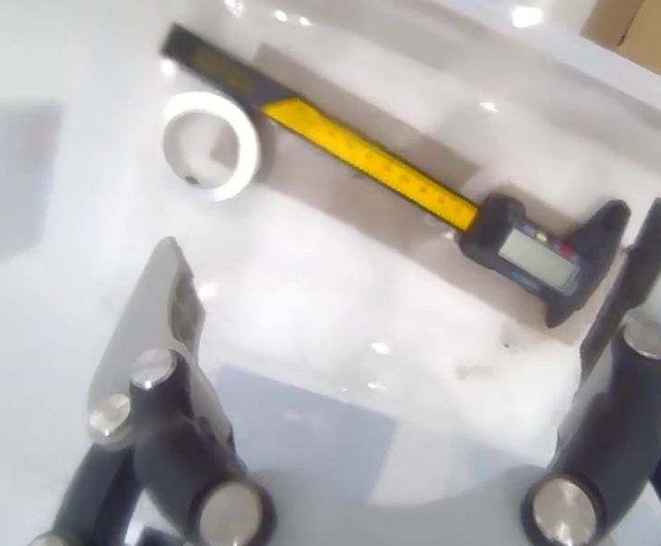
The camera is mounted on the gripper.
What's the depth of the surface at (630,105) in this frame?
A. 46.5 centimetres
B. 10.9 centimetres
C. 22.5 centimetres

B. 10.9 centimetres

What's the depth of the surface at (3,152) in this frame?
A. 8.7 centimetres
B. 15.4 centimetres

B. 15.4 centimetres

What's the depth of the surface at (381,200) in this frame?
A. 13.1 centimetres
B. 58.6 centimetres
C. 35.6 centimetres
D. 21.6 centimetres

D. 21.6 centimetres

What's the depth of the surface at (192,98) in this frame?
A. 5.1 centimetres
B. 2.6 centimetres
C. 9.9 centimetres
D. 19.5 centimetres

D. 19.5 centimetres

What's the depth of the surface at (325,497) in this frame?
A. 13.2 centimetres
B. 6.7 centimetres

B. 6.7 centimetres

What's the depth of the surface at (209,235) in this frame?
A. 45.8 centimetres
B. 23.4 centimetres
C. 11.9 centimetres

B. 23.4 centimetres

